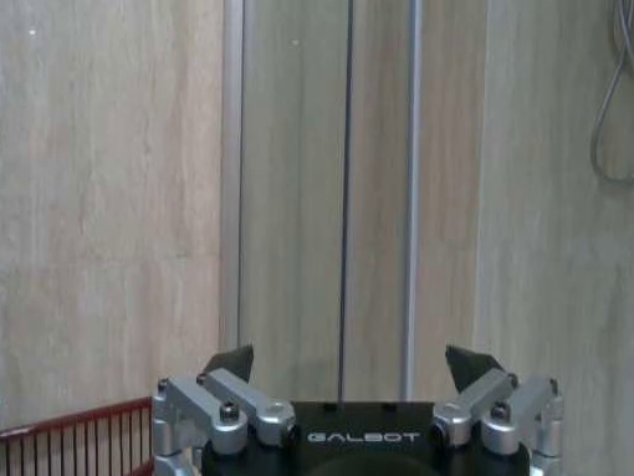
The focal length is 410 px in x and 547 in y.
Query: For this image, determine the depth of point (x=387, y=295). Tell me briefly.
Result: Its depth is about 112 cm.
Query: What distance separates point (x=149, y=8) from the camera? Tell me briefly.
Result: Maybe 75 cm.
Query: Which is farther out, point (x=492, y=190) or point (x=601, y=408)? Tell me briefly.
Result: Point (x=492, y=190) is the more distant one.
Query: How far is point (x=528, y=203) from where the picture was taken? Tell me briefly.
Result: Approximately 116 cm.
